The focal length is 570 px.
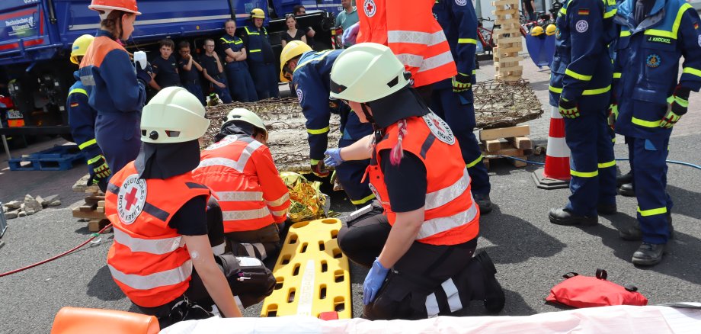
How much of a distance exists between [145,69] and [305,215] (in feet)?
5.98

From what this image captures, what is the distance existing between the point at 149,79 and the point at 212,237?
2.33m

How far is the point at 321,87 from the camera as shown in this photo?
13.4 ft

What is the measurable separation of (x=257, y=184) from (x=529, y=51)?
35.5 ft

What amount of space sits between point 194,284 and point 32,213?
14.8ft

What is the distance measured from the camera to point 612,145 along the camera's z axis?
4.41 meters

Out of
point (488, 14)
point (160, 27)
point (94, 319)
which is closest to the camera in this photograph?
point (94, 319)

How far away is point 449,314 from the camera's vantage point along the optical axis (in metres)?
3.10

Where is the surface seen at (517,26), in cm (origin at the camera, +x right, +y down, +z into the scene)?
(293, -246, 995)

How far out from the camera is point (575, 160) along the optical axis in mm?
4230

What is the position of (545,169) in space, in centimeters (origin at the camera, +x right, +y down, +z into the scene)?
(184, 3, 537)

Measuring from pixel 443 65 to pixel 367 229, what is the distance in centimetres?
143

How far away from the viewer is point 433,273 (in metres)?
2.97

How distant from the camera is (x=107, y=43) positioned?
4.26m

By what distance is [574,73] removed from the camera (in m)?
3.95

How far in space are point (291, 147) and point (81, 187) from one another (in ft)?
7.50

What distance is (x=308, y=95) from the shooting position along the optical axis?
13.2ft

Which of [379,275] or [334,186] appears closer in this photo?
[379,275]

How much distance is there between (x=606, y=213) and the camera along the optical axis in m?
4.48

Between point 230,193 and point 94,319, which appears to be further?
point 230,193

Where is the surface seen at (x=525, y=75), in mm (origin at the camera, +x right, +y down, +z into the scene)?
(3998, -2099, 12992)

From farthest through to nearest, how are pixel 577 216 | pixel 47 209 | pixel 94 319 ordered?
pixel 47 209, pixel 577 216, pixel 94 319

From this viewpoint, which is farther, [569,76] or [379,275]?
[569,76]
